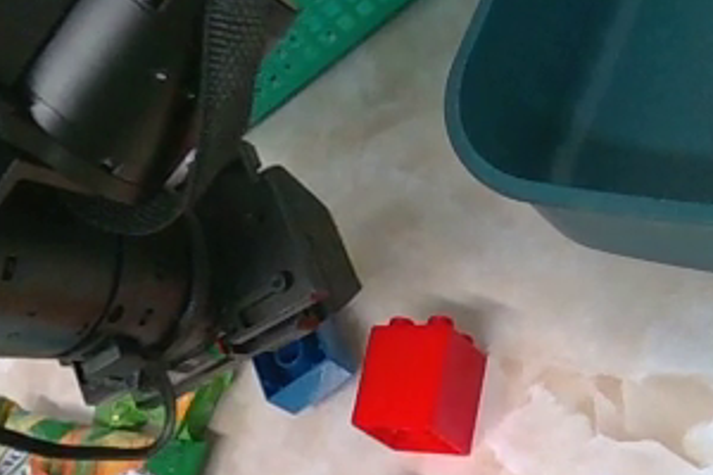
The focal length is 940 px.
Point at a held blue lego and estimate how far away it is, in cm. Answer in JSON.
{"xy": [303, 366], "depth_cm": 36.3}
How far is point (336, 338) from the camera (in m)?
0.379
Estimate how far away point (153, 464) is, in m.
0.403
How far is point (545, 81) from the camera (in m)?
0.341
